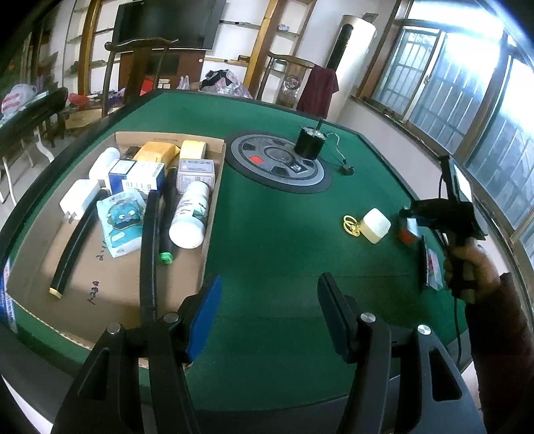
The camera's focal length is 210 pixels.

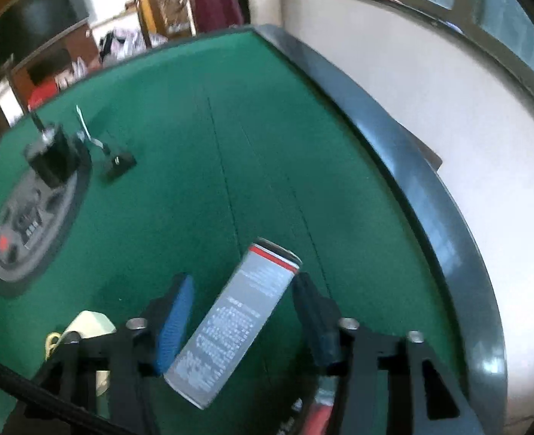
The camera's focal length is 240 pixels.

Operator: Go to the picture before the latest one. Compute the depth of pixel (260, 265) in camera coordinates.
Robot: Its depth is about 20.6cm.
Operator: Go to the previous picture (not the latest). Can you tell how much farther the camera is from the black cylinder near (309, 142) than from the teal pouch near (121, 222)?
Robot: Roughly 22.4cm.
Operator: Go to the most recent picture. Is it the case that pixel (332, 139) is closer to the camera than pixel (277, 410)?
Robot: no
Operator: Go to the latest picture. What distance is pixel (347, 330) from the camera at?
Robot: The depth is 7.4cm.
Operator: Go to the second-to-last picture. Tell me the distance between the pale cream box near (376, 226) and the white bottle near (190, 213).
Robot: That's roughly 25.9cm.
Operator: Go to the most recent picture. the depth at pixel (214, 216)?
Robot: I'd say 17.2cm.
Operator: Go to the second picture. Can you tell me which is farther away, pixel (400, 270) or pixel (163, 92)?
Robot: That would be pixel (163, 92).
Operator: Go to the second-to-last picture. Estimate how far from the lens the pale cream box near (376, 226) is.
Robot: Looks like 28.4cm.
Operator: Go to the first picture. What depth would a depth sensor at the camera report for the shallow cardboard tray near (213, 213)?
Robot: The shallow cardboard tray near (213, 213) sits about 18.6cm away.
